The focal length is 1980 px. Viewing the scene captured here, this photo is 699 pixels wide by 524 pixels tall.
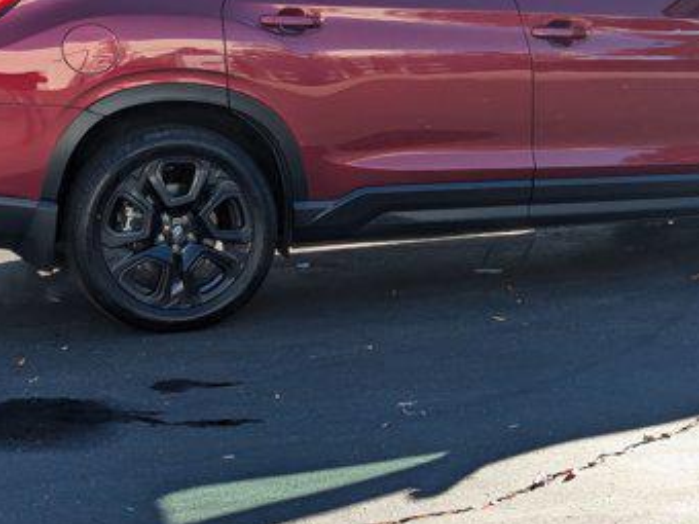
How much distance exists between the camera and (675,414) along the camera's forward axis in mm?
6464

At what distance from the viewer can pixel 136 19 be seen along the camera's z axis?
7405 millimetres

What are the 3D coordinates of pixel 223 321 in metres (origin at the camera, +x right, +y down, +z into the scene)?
(-0.49, 0.23, 7.76)

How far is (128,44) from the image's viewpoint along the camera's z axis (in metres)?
7.39

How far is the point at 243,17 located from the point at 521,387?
6.00ft

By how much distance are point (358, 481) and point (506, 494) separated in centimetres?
45

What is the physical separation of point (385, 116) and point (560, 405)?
162cm

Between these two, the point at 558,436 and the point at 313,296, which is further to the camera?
the point at 313,296

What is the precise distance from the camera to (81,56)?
735cm

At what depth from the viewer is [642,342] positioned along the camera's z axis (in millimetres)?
7395

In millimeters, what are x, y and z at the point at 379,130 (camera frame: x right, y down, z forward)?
(116, -512, 7698)

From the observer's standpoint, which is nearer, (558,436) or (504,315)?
(558,436)

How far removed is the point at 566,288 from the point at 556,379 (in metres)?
1.42

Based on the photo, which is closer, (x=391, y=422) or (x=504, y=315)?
(x=391, y=422)

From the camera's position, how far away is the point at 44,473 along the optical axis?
6046 millimetres

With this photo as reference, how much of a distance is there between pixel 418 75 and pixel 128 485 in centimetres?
244

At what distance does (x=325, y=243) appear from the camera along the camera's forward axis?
7.81 m

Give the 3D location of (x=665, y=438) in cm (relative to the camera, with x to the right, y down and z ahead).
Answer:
(99, 56, 620)

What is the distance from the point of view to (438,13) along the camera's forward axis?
7740 mm

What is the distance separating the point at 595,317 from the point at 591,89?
0.93 m

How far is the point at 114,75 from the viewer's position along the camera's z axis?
7381 millimetres
